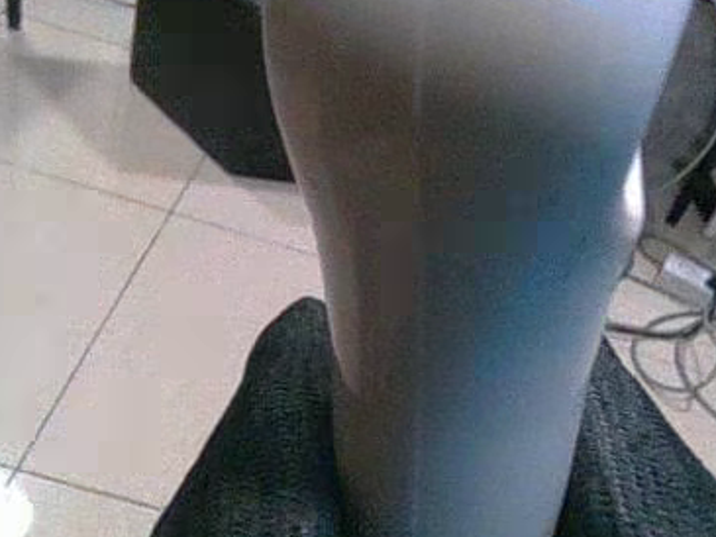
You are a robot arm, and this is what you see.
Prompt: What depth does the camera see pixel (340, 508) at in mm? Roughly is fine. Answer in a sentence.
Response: From the lens, pixel (340, 508) is about 66 mm away.

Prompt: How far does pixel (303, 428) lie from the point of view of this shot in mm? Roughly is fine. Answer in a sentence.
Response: In camera coordinates, pixel (303, 428) has a depth of 68 mm.

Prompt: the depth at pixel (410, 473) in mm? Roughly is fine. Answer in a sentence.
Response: Looking through the camera, pixel (410, 473) is about 60 mm away.

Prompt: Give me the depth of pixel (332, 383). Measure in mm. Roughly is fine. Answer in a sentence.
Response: The estimated depth of pixel (332, 383) from the camera is 65 mm.

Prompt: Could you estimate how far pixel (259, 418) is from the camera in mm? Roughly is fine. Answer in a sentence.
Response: Looking through the camera, pixel (259, 418) is about 70 mm away.

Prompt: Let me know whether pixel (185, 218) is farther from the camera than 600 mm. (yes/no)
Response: yes

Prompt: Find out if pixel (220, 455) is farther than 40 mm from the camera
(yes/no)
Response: yes

